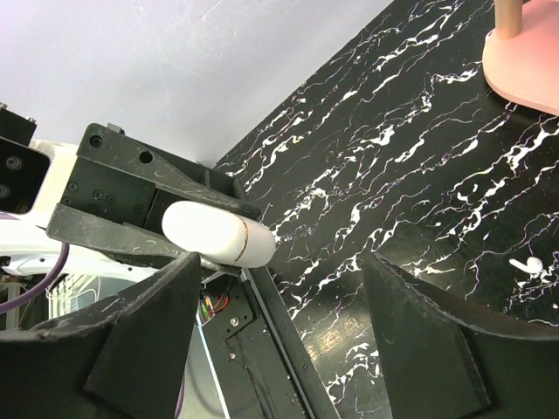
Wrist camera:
Q1. the depth at the case located at (217,231) in cm? Tell me briefly.
A1. Estimated at 14.5 cm.

Q2. Give the depth of the spot at (487,132) relative to the camera. I need it in cm. Tell me briefly.
A2. Somewhere near 47.4 cm.

Q3. Give an estimate of the distance between the case located at (217,231) and the spot at (487,132). I need it in cm. Tell me briefly.
A3. Approximately 47.1 cm.

Q4. Camera-wise, the spot at (31,34) or the spot at (429,30), which is closer? Tell me briefly.
A4. That's the spot at (31,34).

Q5. In this photo, does the spot at (308,332) lie less than 34 cm from the point the shot was taken from?
A5. nope

Q6. Can you tell how far the spot at (374,238) is from the camera in cm? Tell me briefly.
A6. It's roughly 50.7 cm from the lens.

